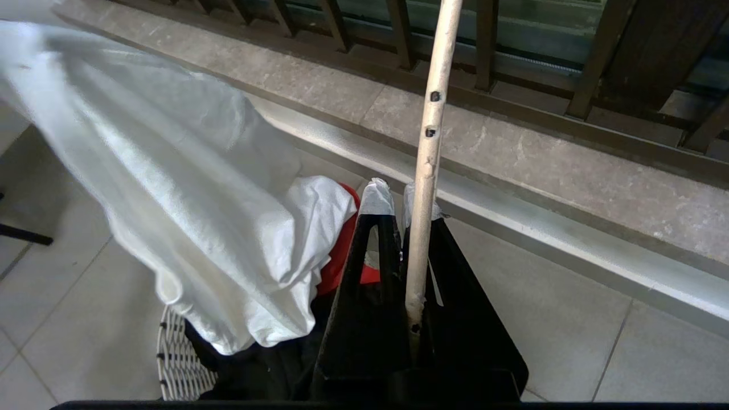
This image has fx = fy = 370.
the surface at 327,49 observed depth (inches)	26
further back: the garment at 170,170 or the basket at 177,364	basket
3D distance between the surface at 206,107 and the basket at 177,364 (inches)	15
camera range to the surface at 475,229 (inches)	31
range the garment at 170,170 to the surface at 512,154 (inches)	17
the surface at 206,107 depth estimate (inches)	12
